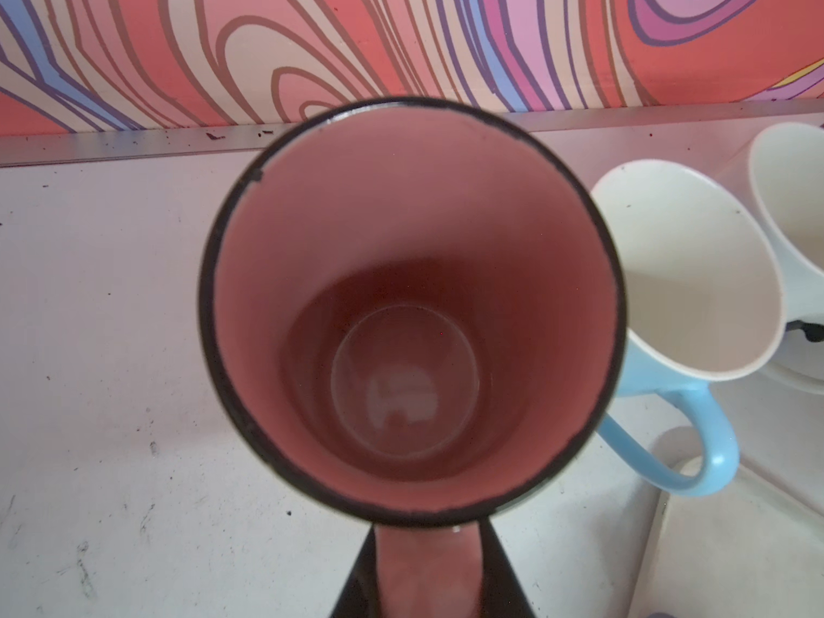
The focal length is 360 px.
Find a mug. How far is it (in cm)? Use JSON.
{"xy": [697, 258], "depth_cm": 16.0}
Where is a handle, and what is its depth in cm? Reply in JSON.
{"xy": [693, 399], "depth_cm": 12.9}
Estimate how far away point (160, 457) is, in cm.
17.6
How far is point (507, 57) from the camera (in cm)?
26.9
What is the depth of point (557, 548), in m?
0.192
